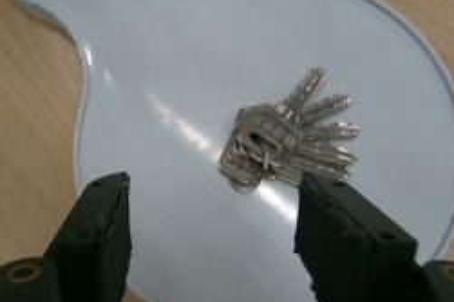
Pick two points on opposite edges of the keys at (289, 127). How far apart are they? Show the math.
Physical span ≈ 5.3 cm
Edges: (232, 130), (355, 125)
Apparent span = √((355 − 232)² + (130 − 125)²) = 123 px
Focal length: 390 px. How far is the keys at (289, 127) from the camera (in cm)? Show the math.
Distance = focal length × physical span ÷ apparent span = 390 × 5.3 ÷ 123 = 16.8 cm
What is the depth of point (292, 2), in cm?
18.3
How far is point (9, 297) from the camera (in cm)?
6.2
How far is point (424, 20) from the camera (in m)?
0.185
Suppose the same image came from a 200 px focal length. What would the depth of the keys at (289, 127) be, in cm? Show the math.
Distance = focal length × physical span ÷ apparent span = 200 × 5.3 ÷ 123 = 8.6 cm
